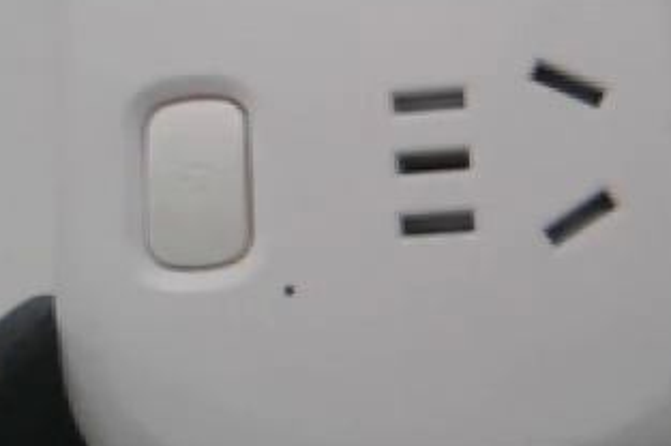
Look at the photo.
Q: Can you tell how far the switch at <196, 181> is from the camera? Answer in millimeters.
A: 106mm
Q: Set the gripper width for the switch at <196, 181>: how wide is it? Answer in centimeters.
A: 1.1cm
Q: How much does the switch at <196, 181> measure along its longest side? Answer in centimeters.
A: 1.7cm
